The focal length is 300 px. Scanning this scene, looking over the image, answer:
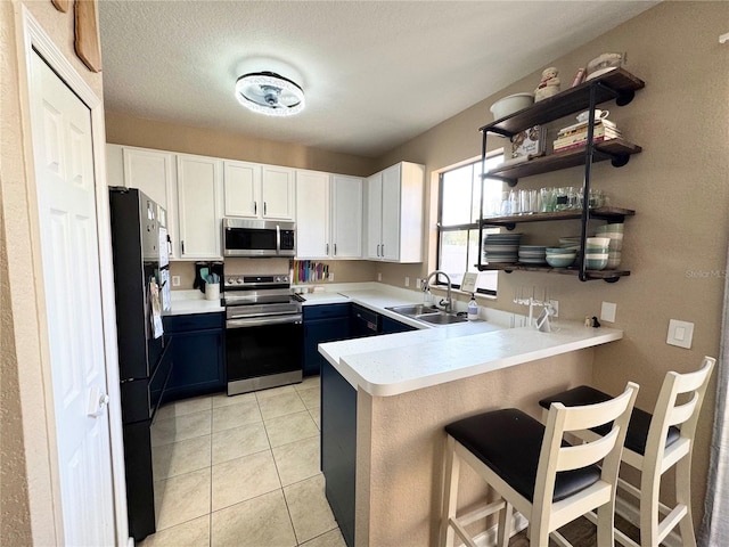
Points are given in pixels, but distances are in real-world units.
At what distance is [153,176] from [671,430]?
3.97m

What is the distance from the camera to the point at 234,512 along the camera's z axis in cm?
164

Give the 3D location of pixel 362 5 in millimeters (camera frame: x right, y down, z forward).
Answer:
(-9, -1371, 1528)

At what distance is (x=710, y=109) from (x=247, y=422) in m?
3.39

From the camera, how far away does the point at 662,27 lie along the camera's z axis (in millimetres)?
1479

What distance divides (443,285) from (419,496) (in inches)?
80.1

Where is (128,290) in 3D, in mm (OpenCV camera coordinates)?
(-1048, 73, 1326)

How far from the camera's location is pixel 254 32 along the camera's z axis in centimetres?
172

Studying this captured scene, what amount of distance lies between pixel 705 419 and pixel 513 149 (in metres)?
1.80

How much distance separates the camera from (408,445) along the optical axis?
1186 mm

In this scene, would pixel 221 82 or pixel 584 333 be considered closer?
pixel 584 333

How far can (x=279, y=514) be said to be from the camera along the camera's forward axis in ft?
5.35

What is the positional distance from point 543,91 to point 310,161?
8.49ft

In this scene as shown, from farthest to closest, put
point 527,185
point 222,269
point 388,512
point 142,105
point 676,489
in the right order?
point 222,269, point 142,105, point 527,185, point 676,489, point 388,512

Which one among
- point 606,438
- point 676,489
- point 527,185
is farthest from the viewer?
point 527,185

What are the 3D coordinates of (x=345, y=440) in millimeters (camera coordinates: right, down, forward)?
(-88, 783, 1403)

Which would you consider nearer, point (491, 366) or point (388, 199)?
point (491, 366)

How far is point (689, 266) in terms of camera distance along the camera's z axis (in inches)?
55.6

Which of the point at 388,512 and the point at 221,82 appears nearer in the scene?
the point at 388,512

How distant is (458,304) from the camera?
2.79 m

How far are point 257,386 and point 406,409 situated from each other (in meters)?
2.27

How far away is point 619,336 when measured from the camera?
164 centimetres

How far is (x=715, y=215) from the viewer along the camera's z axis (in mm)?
1335
